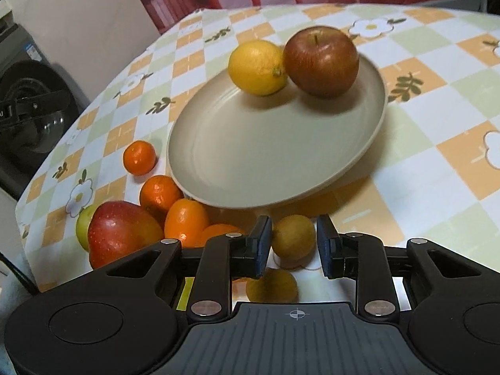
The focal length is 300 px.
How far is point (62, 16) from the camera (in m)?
0.86
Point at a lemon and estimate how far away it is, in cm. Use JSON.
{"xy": [257, 67], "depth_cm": 25.6}
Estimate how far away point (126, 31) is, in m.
1.02
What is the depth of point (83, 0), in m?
0.86
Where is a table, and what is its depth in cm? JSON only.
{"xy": [485, 98], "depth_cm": 21.2}
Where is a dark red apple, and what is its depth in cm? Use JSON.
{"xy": [321, 60], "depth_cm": 22.4}
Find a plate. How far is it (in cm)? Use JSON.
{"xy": [268, 149], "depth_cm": 24.3}
